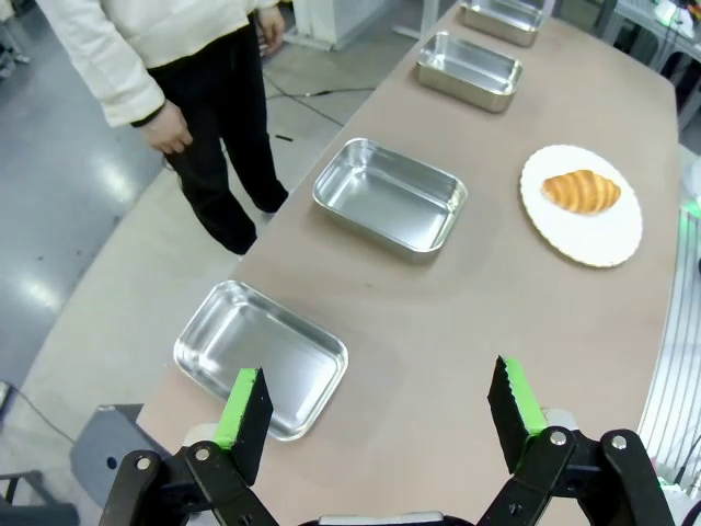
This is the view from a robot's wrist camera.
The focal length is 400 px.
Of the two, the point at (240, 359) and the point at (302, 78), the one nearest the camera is the point at (240, 359).
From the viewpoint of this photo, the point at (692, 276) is 0.632 m away.
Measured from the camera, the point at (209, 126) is 0.896 m away.
